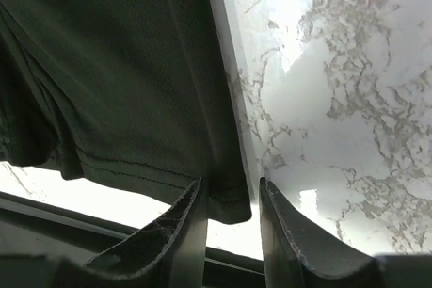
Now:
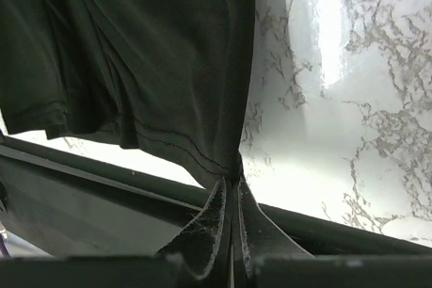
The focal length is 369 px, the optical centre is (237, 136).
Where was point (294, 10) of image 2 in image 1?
[268, 74]
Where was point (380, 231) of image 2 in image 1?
hidden
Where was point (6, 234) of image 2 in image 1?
out of view
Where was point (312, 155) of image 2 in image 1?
hidden
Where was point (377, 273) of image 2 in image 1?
on the gripper
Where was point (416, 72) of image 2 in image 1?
[403, 141]
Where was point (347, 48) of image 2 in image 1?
[329, 115]
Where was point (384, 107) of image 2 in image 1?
[370, 173]
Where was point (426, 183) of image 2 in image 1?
[416, 244]
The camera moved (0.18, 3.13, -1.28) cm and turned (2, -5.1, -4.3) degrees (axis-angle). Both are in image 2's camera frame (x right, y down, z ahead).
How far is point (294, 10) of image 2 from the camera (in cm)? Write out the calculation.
Same point in image 1: (268, 74)
Lens distortion: small
With the camera's turn undone = (268, 74) rotated by (-2, 5.1, 4.3) degrees = (305, 90)
Shift in y = 90 - 10 = 80 px
Pixels from centre = 90 - 136 = -46 px
Depth = (focal length * move down - pixels from centre * move ahead) / shift = (369 * 3.13 - (-46) * (-1.28)) / 80 = (1154.97 - 58.88) / 80 = 1096.09 / 80 = 13.7 cm
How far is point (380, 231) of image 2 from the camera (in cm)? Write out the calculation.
Same point in image 1: hidden, so can't triangulate
Estimated depth ~ 16.0 cm
